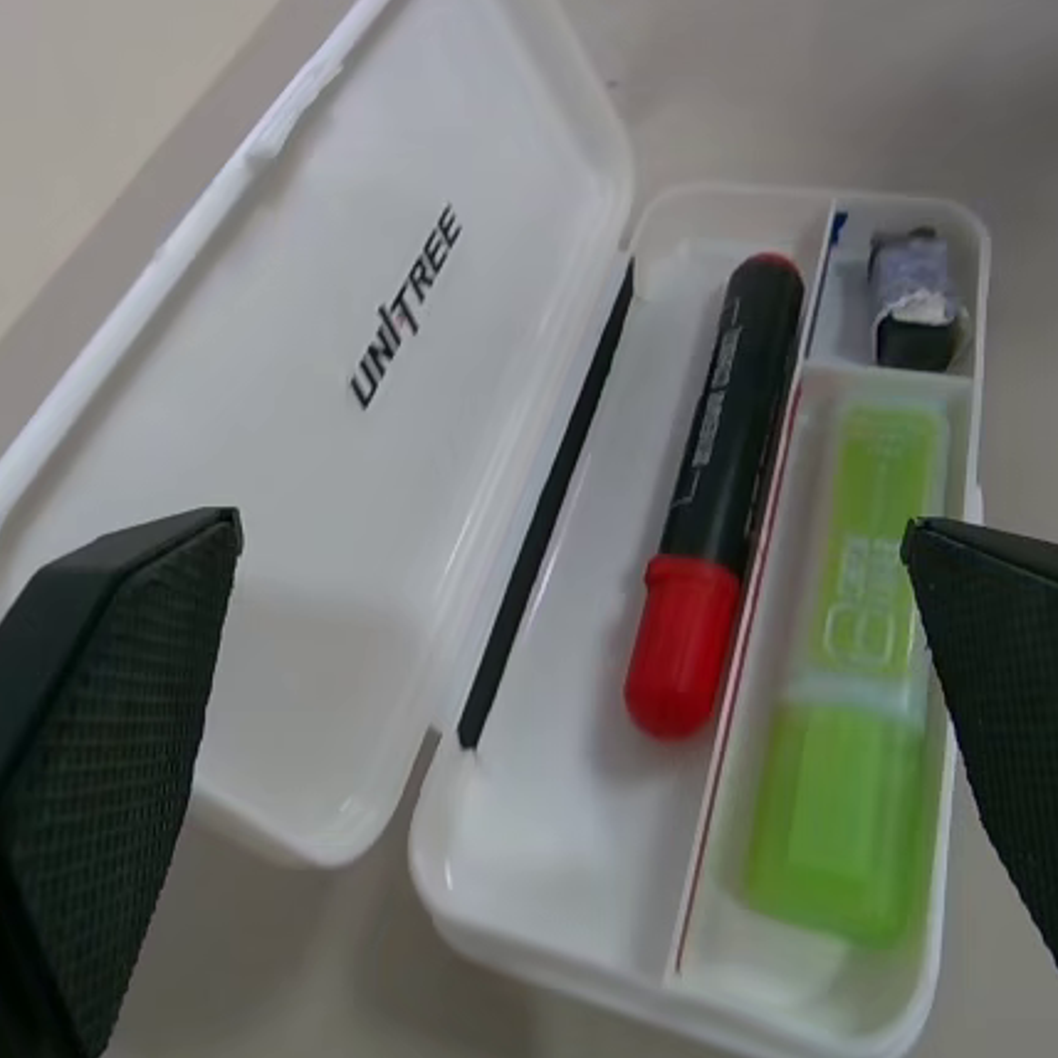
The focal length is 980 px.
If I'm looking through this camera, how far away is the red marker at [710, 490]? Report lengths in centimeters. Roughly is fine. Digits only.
21
